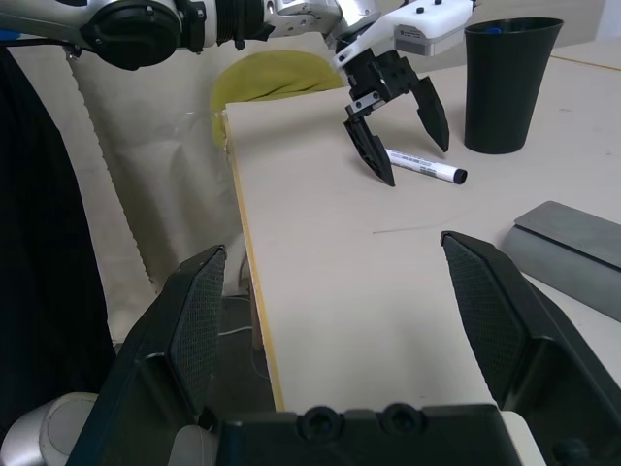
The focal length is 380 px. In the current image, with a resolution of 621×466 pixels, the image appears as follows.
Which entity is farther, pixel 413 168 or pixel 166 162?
pixel 166 162

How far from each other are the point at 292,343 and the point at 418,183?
7.96 inches

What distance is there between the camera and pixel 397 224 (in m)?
0.298

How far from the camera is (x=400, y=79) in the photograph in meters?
0.354

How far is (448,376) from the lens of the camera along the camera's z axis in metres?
0.191

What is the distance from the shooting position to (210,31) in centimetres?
32.7

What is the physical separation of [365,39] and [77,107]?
2.645 ft

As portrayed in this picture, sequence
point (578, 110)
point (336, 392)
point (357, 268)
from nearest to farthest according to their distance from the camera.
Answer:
point (336, 392)
point (357, 268)
point (578, 110)

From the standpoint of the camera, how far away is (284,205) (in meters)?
0.340

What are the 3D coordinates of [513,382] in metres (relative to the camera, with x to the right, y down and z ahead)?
(0.046, 0.033, 0.084)

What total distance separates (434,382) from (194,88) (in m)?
0.950

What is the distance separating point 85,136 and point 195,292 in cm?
99.1

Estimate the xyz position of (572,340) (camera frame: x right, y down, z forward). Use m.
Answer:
(0.053, 0.022, 0.076)

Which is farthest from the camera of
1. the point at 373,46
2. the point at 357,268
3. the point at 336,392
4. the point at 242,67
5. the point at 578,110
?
the point at 242,67

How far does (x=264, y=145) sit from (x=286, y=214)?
16.6 cm

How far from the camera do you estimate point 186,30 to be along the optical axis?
0.319 meters

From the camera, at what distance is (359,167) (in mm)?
386

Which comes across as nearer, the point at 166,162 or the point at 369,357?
the point at 369,357

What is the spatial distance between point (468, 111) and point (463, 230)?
0.161 metres

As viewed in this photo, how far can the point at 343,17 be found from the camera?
35.6cm

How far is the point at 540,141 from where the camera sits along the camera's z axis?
39.6 centimetres

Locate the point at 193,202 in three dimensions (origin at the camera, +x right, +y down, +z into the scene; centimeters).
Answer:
(-34.0, -8.9, 114.3)

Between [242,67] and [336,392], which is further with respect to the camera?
[242,67]
